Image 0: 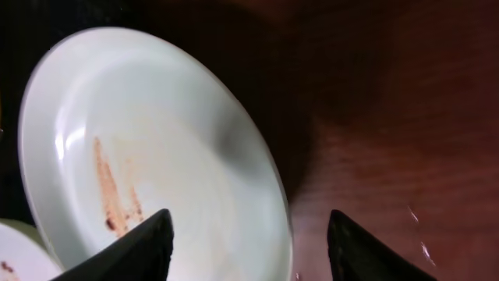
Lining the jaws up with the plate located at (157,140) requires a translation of 54 mm left and 7 mm up.
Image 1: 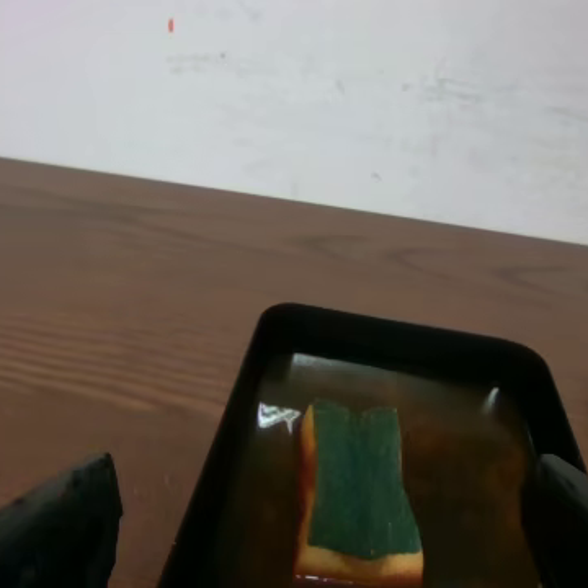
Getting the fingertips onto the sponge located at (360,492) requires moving 18 mm right, 118 mm down and 110 mm forward.
